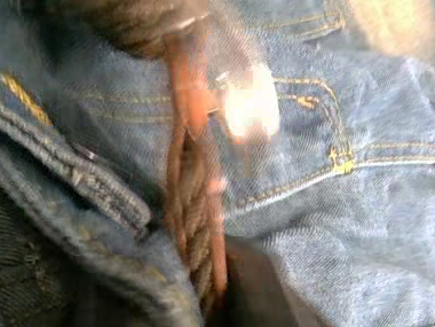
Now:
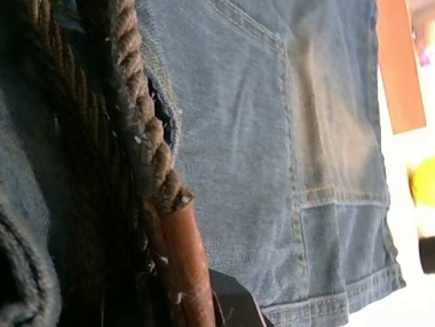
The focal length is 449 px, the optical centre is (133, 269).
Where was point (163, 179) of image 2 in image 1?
moved
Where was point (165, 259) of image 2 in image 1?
moved
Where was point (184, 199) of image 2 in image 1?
moved
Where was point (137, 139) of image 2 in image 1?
moved
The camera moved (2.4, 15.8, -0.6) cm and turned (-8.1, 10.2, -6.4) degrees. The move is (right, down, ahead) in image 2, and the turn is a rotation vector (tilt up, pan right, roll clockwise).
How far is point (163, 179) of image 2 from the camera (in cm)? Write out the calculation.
Match in image 1: it moved, so can't triangulate
Depth ≈ 6.9 cm
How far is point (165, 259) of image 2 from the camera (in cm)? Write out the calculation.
Match in image 1: it moved, so can't triangulate
Depth ≈ 6.6 cm
